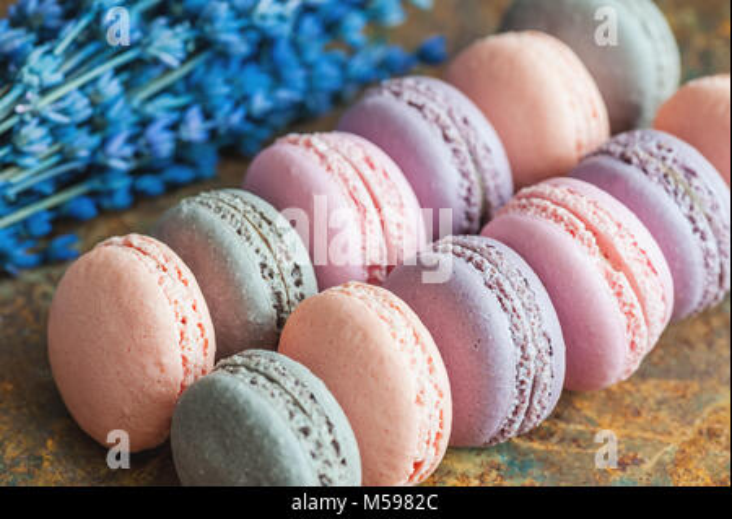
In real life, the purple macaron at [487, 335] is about 1.8 inches long.
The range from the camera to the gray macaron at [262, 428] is 10.4 inches.
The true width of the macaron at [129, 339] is 1.8 inches.
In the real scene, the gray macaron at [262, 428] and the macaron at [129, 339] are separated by 1.6 inches, point to point.
